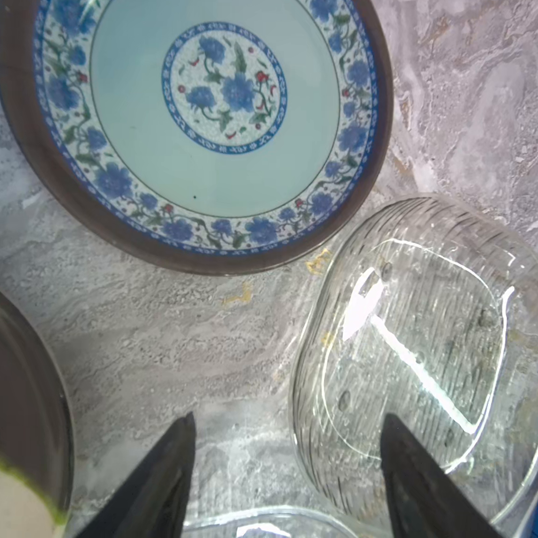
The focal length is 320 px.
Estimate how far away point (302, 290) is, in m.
0.15
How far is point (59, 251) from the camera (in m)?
0.12
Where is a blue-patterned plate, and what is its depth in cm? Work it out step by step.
Location: (196, 97)
Edges: (11, 124), (390, 124)
Apparent span = 390 - 11 = 379 px
Actual span ≈ 14.6 cm
Distance from the camera = focal length * actual span / apparent span = 320 * 14.6 / 379 = 12.3 cm
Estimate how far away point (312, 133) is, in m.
0.15
